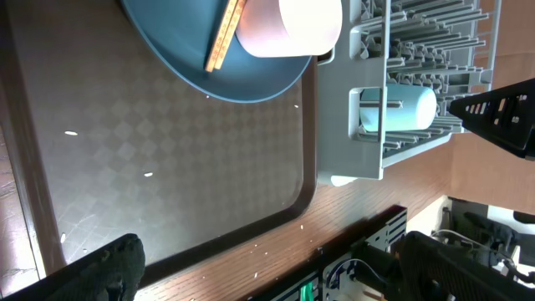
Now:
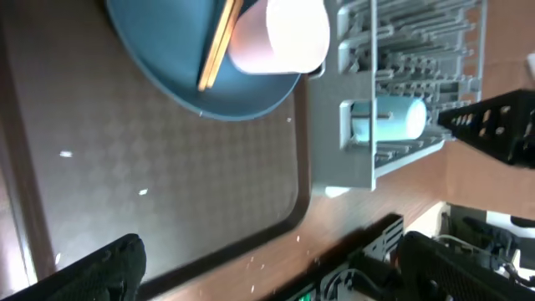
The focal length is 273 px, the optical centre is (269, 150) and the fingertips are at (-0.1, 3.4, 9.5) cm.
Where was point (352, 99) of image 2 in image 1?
[362, 87]
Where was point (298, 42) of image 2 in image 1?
[311, 23]
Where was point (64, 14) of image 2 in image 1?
out of view
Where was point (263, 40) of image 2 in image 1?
[275, 22]
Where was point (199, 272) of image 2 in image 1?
[202, 258]
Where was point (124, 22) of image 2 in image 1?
[134, 6]
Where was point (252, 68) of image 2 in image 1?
[261, 51]
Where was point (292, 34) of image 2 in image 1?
[305, 15]
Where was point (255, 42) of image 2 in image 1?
[265, 24]
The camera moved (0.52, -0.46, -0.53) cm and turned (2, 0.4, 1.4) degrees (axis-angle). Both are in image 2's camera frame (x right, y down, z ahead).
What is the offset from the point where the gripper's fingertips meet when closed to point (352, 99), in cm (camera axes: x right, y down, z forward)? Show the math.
In image 1: (362, 87)
Lens distortion: small
With the camera's turn undone = (362, 87) rotated by (-2, -0.4, -1.4) degrees = (358, 95)
Parallax in x = 358 − 352 = 6 px, too small to triangulate
Depth by eye ≈ 32.6 cm
Right of the camera = (x − centre x) × depth ÷ focal length = (352 − 269) × 32.6 ÷ 273 = 9.9 cm
Down from the camera = (y − centre y) × depth ÷ focal length = (99 − 150) × 32.6 ÷ 273 = -6.1 cm
From the fingertips = (right, down, depth) − fingertips = (9.9, -6.1, 32.6) − (-0.1, 3.4, 9.5) = (10.0, -9.5, 23.1) cm
Between the fingers? no
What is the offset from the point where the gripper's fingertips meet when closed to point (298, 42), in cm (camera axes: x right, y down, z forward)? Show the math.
In image 1: (311, 23)
Lens distortion: small
With the camera's turn undone = (311, 23) rotated by (-2, -0.4, -1.4) degrees = (305, 34)
Parallax in y = 34 − 42 = -8 px, too small to triangulate
Depth by eye ≈ 23.7 cm
Right of the camera = (x − centre x) × depth ÷ focal length = (298 − 269) × 23.7 ÷ 273 = 2.5 cm
Down from the camera = (y − centre y) × depth ÷ focal length = (42 − 150) × 23.7 ÷ 273 = -9.4 cm
From the fingertips = (right, down, depth) − fingertips = (2.5, -9.4, 23.7) − (-0.1, 3.4, 9.5) = (2.6, -12.8, 14.2) cm
Between the fingers? no
